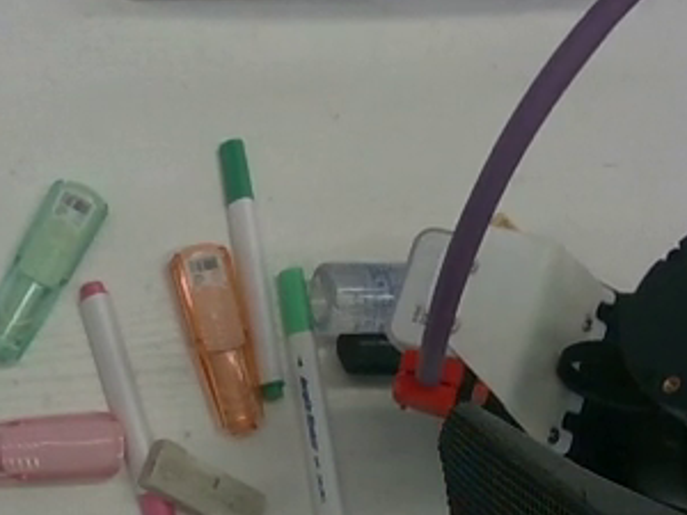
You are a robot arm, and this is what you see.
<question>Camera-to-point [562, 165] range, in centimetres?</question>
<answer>49.9cm</answer>
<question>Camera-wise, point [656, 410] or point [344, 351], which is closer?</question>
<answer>point [656, 410]</answer>
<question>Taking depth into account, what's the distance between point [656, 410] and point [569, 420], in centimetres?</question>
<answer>2.8cm</answer>
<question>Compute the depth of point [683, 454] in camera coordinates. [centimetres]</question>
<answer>29.1cm</answer>
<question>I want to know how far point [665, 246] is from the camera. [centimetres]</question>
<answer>50.9cm</answer>
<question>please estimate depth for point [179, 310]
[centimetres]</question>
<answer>39.1cm</answer>
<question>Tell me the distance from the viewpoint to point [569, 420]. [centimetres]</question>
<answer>30.8cm</answer>
